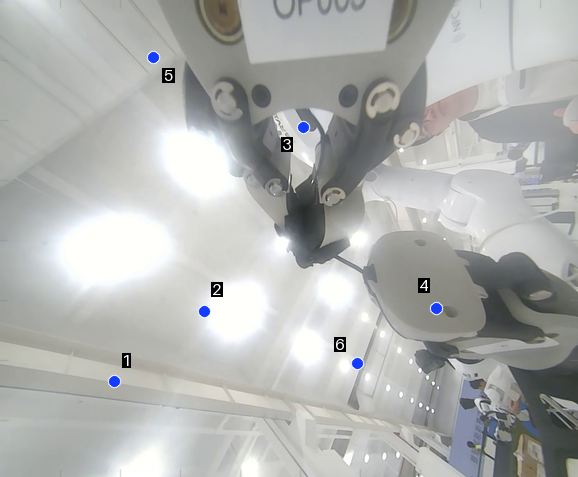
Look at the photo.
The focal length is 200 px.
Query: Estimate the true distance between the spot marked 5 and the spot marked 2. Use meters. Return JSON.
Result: {"result_m": 5.92}
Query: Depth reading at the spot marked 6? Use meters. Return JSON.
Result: {"result_m": 6.10}
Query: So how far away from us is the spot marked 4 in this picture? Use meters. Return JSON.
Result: {"result_m": 0.09}
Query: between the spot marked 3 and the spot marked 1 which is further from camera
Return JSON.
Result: {"result": "spot marked 1"}
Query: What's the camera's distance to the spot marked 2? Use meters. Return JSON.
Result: {"result_m": 4.67}
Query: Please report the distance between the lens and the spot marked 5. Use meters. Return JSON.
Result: {"result_m": 4.59}
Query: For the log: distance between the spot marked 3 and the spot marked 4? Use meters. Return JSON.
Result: {"result_m": 0.39}
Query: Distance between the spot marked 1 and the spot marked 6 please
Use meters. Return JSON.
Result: {"result_m": 5.75}
